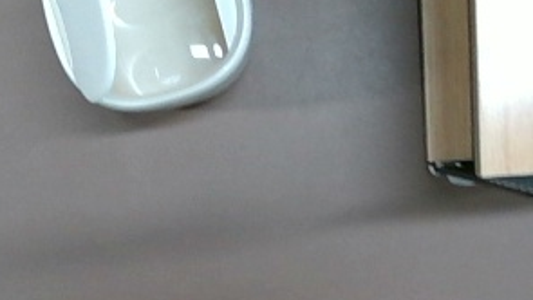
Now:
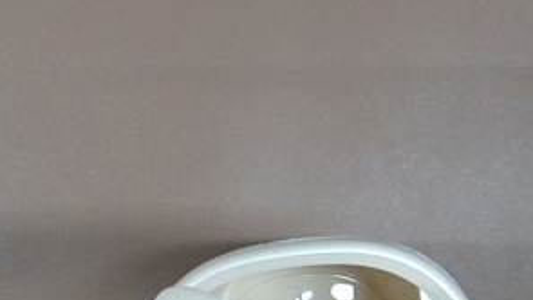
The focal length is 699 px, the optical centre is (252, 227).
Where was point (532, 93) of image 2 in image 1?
out of view
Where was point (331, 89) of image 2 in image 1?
out of view
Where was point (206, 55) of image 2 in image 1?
out of view
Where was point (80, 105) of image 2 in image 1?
out of view
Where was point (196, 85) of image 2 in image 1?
out of view
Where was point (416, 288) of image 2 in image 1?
out of view
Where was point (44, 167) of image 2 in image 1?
out of view
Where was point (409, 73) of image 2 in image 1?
out of view
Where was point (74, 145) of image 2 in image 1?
out of view
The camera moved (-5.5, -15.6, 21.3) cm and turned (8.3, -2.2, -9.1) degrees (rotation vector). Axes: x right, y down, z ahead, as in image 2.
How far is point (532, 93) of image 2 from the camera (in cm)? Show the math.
Same point in image 1: out of view, so can't triangulate
Depth ≈ 37.8 cm
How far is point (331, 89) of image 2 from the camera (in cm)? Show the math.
Same point in image 1: out of view, so can't triangulate
Depth ≈ 38.9 cm
